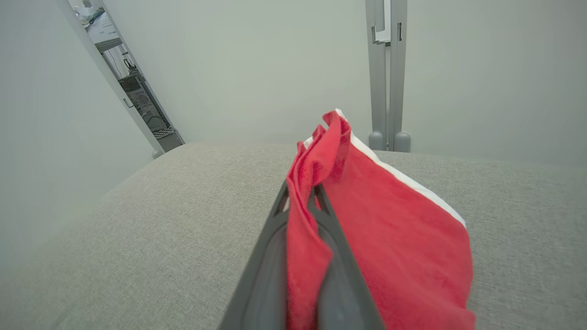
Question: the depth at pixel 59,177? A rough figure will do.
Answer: Roughly 67 centimetres.

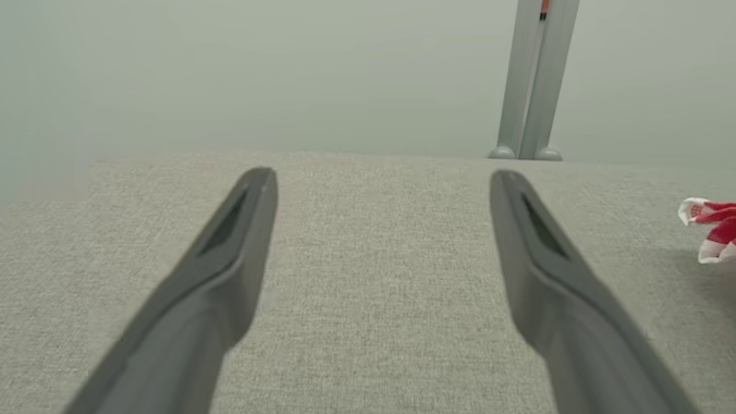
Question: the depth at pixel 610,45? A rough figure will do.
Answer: Roughly 69 centimetres.

